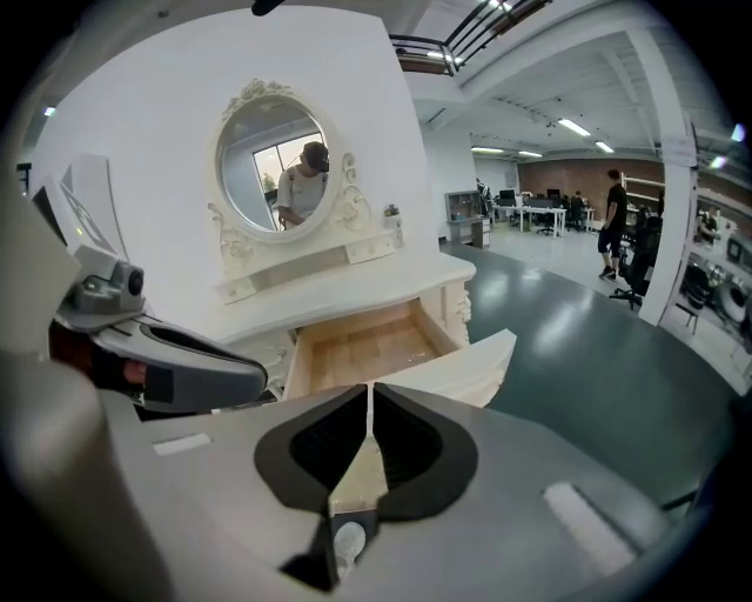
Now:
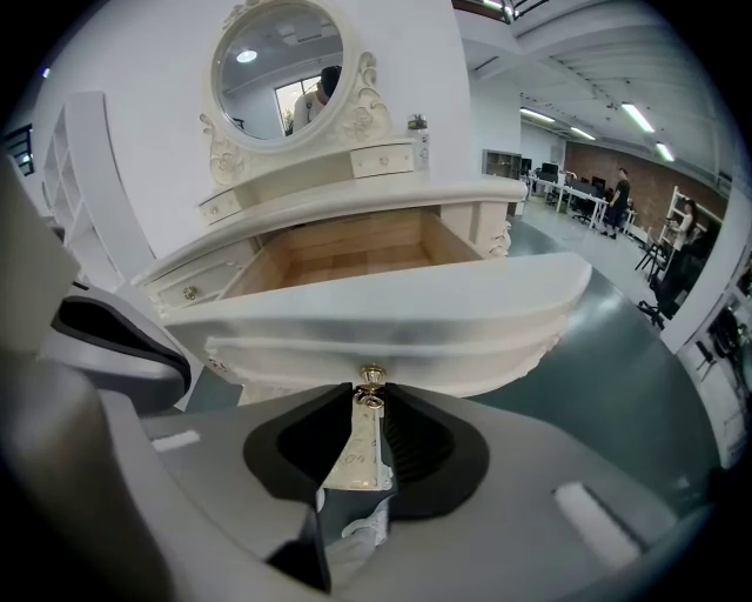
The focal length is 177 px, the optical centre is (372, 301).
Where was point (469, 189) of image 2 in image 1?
[436, 282]
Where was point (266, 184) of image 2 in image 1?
[275, 270]
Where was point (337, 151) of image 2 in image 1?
[335, 245]
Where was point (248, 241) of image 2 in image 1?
[287, 333]
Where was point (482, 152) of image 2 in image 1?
[444, 196]
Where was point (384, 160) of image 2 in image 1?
[372, 249]
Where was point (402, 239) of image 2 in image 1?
[395, 315]
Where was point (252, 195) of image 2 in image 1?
[264, 280]
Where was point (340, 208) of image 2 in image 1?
[357, 311]
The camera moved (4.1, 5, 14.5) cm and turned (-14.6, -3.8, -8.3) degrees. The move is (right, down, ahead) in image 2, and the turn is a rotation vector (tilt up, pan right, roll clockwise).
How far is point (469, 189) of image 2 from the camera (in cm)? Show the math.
Same point in image 1: (436, 282)
Lens distortion: too large to triangulate
Estimated depth ≈ 21.6 cm
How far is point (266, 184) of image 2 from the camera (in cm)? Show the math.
Same point in image 1: (275, 270)
Lens distortion: too large to triangulate
Estimated depth ≈ 47.6 cm
